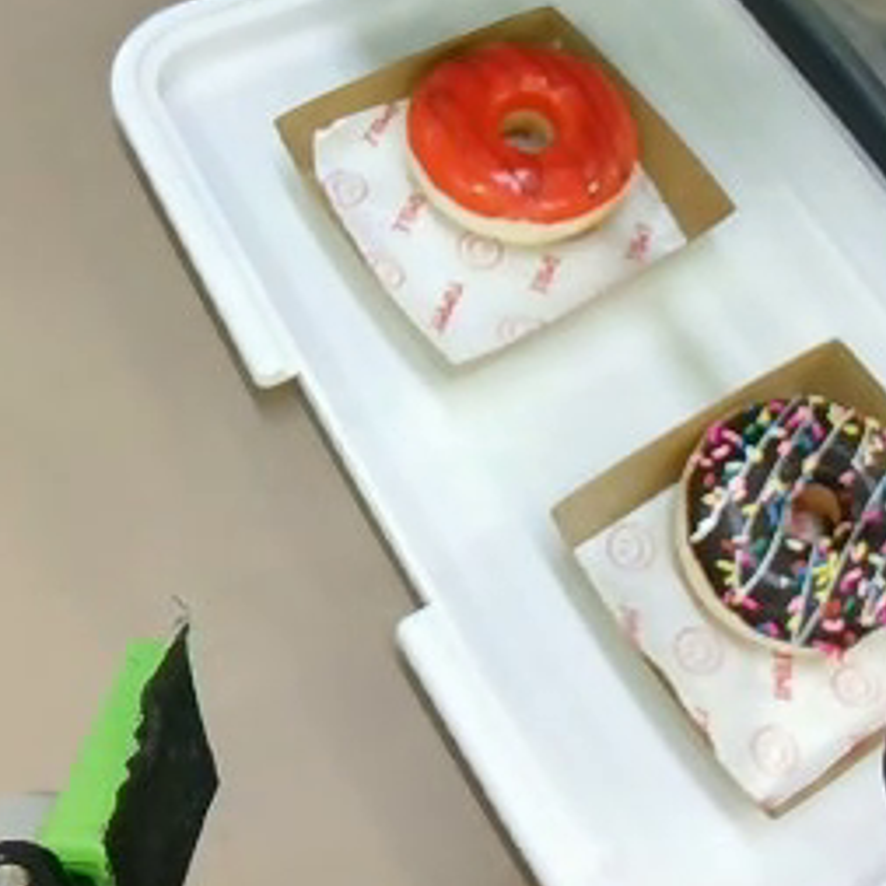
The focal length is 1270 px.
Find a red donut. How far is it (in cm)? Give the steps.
Position in the image: (523, 131)
Edge pixels: (407, 143), (639, 143)
Size in pixels = 639 − 407 = 232 px
True size ≈ 9.3 cm
Depth = focal length × true size ÷ size in pixels = 1270 × 9.3 ÷ 232 = 50.9 cm
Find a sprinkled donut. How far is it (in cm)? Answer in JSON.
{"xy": [803, 523], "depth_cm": 43.1}
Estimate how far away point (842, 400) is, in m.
0.468
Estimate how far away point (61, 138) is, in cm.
51.0
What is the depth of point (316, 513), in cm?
44.8
